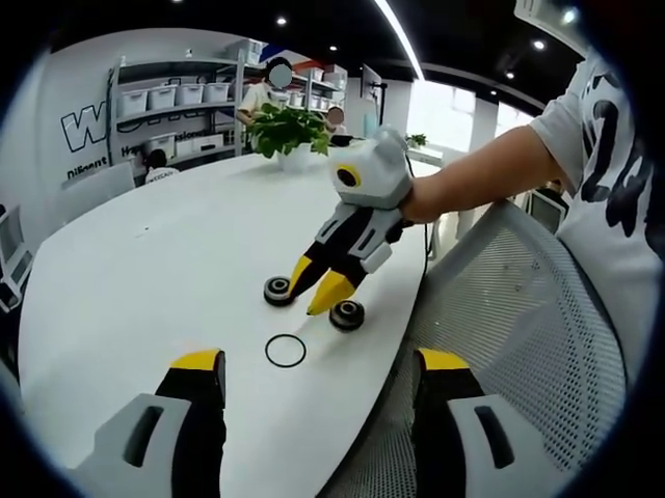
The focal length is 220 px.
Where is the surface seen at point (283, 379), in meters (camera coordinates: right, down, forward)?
(-0.045, 0.128, 0.193)

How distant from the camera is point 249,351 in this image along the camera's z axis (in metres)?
0.216

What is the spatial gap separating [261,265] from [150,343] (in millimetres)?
214

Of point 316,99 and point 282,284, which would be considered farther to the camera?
point 316,99

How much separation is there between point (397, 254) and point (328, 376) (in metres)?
0.268

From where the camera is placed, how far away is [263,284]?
0.307 meters

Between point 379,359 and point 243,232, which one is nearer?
point 379,359

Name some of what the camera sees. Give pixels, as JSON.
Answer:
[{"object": "mesh chair", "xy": [520, 332]}]

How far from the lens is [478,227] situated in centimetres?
27.4

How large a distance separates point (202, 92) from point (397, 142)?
2.479 meters

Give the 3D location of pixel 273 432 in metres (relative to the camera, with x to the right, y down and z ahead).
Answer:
(-0.049, 0.161, 0.145)

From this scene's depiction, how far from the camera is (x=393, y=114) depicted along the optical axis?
4436mm

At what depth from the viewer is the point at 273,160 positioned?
111.5 cm

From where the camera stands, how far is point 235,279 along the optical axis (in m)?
0.310

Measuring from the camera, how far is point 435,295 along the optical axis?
1.017 ft

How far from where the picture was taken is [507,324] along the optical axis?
15.6 cm

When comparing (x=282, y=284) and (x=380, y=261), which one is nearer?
(x=380, y=261)

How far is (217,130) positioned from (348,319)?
122.80 inches
